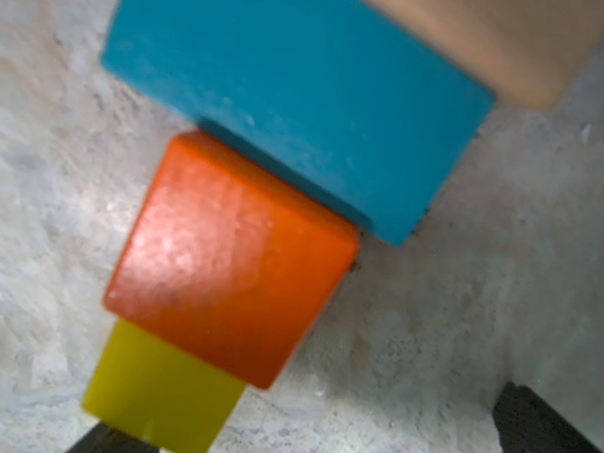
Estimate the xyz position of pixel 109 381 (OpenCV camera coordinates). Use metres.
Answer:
(-0.035, 0.027, 0.072)

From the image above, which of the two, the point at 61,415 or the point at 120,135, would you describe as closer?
the point at 120,135

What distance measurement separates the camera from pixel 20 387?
0.334 feet

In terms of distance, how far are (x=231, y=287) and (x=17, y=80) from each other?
0.063 m

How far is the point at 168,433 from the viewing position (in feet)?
0.247

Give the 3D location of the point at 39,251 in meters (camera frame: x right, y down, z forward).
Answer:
(-0.060, 0.005, 0.091)

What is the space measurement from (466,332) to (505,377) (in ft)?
0.055

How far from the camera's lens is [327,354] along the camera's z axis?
0.310ft

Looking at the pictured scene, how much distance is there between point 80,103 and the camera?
0.081 metres

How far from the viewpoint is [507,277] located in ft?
0.285

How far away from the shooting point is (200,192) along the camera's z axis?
57 millimetres

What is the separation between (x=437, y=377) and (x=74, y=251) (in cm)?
9.2

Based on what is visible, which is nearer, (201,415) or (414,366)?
(201,415)

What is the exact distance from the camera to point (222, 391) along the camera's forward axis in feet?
0.236

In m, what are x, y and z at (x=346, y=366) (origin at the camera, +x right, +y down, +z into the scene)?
(0.012, 0.033, 0.095)

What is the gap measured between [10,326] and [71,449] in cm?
3.8

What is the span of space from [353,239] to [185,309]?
29 mm

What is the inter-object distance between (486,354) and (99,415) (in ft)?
0.284

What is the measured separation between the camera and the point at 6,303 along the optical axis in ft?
0.312

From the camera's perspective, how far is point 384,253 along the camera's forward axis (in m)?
0.087
